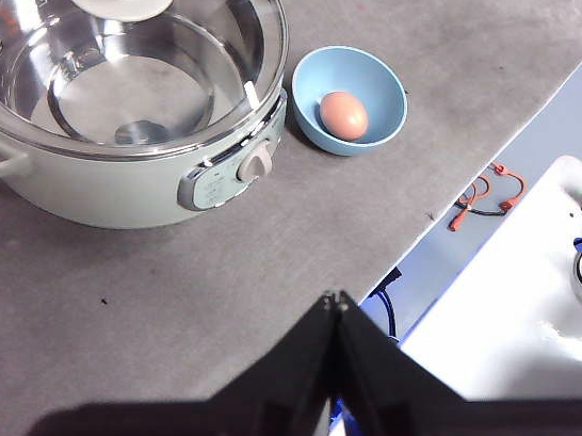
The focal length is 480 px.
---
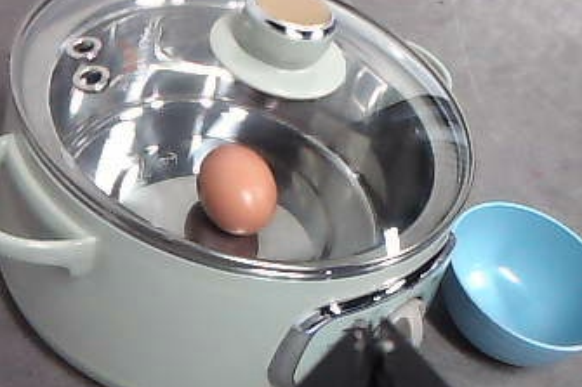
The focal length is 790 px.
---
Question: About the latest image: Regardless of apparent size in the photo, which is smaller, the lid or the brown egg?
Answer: brown egg

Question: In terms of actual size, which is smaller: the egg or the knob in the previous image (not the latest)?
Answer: knob

